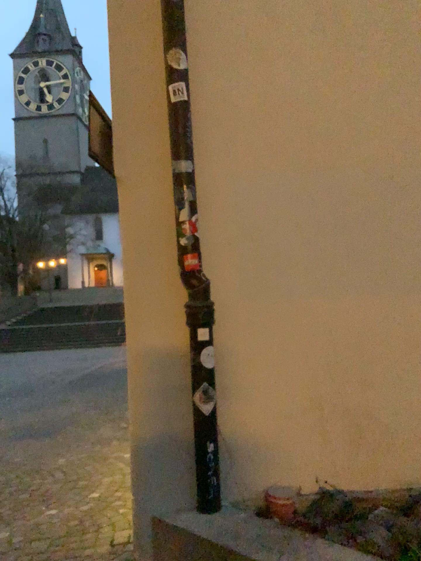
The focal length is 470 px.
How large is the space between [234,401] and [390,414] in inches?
27.1

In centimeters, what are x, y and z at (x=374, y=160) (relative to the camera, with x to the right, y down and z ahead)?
(74, -51, 209)

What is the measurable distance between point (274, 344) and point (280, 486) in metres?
0.62

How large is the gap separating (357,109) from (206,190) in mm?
769

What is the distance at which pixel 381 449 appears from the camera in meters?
2.06

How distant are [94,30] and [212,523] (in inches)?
84.9

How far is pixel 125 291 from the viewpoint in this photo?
2088 mm

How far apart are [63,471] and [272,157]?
12.5 feet

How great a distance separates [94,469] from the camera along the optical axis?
4469mm

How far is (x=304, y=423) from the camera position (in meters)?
2.06

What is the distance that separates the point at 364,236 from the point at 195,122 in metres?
0.90

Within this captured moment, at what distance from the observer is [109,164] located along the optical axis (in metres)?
2.07

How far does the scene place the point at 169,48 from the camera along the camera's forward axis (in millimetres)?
2006

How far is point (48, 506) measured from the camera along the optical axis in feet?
12.2

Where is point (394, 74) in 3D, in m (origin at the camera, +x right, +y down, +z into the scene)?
(0.83, -0.89, 2.10)

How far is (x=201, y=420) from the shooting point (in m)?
2.00

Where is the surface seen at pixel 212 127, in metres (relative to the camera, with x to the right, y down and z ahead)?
(0.01, -0.65, 2.08)

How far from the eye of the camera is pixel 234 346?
206 centimetres
